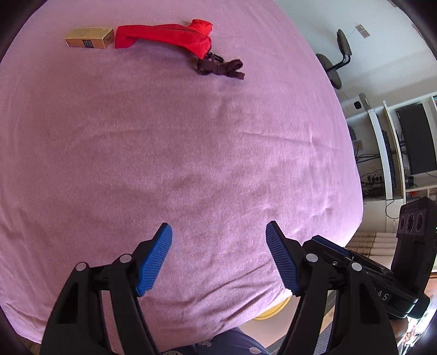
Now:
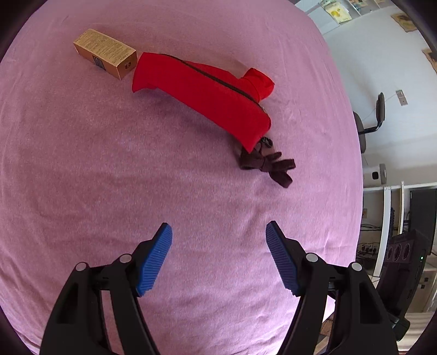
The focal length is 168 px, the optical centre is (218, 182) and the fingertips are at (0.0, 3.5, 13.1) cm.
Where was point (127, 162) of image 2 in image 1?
[118, 85]
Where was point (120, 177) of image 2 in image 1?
[114, 94]
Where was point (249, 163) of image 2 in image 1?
[204, 66]
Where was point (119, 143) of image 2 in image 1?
[111, 77]
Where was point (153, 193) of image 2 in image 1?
[139, 96]
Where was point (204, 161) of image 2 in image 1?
[172, 73]
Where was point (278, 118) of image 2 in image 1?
[225, 46]
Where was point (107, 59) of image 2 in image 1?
[95, 37]
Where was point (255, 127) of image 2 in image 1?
[201, 44]
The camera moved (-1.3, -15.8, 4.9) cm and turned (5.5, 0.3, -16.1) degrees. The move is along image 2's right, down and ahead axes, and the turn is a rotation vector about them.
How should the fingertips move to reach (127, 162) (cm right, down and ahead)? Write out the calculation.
In image 1: (118, 85)
Lens distortion: too large to triangulate
Estimated depth ≈ 17.2 cm
Right of the camera ≈ -10.5 cm
Down from the camera ≈ -2.2 cm
Offset = (right, down, depth) - fingertips = (-10.5, -2.2, 17.2) - (0.0, 3.5, 13.1) = (-10.5, -5.7, 4.1) cm
Between the fingers? no
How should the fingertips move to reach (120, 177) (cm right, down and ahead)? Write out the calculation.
In image 1: (114, 94)
Lens distortion: too large to triangulate
Estimated depth ≈ 16.8 cm
Right of the camera ≈ -11.2 cm
Down from the camera ≈ -0.6 cm
Offset = (right, down, depth) - fingertips = (-11.2, -0.6, 16.8) - (0.0, 3.5, 13.1) = (-11.2, -4.1, 3.7) cm
Between the fingers? no
